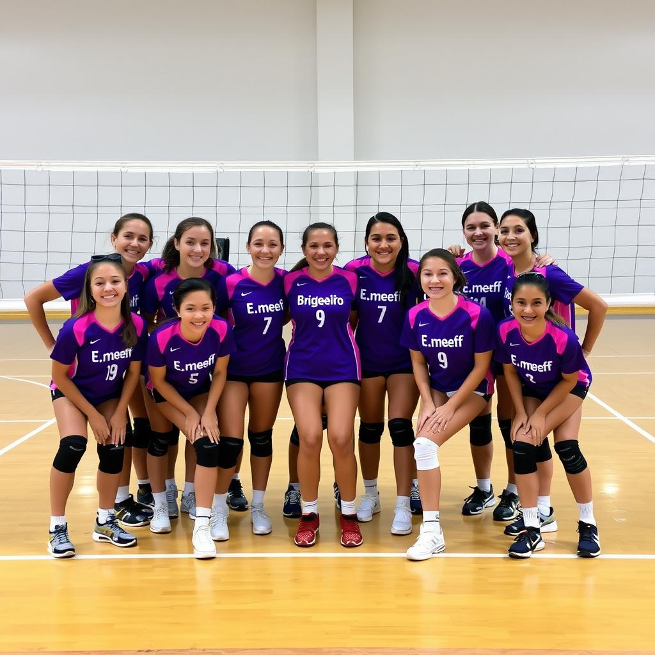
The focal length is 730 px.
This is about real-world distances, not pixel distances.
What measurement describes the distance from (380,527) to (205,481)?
34.8 inches

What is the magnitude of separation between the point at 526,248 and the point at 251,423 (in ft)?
5.04

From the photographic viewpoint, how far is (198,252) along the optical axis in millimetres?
3434

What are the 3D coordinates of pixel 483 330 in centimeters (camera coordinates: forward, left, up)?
(323, -69, -1)

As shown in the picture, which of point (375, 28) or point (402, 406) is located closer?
point (402, 406)

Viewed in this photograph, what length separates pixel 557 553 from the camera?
3.12 meters

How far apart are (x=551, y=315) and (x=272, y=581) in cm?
161

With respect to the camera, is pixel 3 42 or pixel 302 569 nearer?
pixel 302 569

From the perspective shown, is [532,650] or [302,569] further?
[302,569]

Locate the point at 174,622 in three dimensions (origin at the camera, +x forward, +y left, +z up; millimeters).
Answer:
(2527, 533, -1028)

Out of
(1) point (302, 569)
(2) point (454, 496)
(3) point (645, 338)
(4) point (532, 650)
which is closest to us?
(4) point (532, 650)

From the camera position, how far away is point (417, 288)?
3.53 metres

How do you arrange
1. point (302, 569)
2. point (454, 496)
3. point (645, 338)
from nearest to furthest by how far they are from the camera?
point (302, 569)
point (454, 496)
point (645, 338)

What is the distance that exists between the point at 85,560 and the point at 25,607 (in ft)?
1.47

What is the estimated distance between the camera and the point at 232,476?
12.0 feet

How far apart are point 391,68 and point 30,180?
5464 millimetres

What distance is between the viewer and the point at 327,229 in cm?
346

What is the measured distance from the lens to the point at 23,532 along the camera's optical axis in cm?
340

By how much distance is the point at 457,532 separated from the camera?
134 inches

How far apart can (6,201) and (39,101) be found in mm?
1537

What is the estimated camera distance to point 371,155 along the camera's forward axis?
10.7 metres

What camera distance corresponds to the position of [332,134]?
10383 mm

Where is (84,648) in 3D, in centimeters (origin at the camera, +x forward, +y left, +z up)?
(237, 79, -105)
